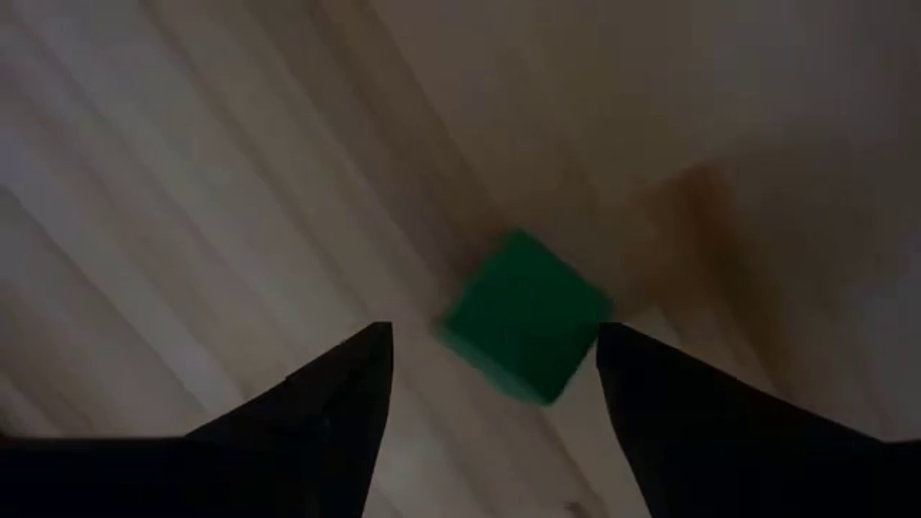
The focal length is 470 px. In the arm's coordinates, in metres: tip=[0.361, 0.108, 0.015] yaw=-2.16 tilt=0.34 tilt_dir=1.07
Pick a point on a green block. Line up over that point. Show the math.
Green block: at (528, 311)
Spot straight below the gripper: (507, 344)
Error right in the image ≈ 0.004 m
Error up in the image ≈ 0.010 m
Image right, in the arm's axes = (cos(yaw), sin(yaw)) = (cos(-2.16), sin(-2.16)) = (-0.556, -0.831)
Image up, in the arm's axes = (-sin(yaw), cos(yaw)) = (0.831, -0.556)
Move = error right × image right + error up × image up = 0.004 × (-0.556, -0.831) + 0.010 × (0.831, -0.556) = (0.006, -0.009) m
Goal = tip + move = (0.361, 0.108) + (0.006, -0.009) = (0.367, 0.099) m
Length of the move = √(0.006² + (-0.009)²) = 0.011 m
Lined up before the move (within 0.02 m)? 0.011 < 0.02, so yes
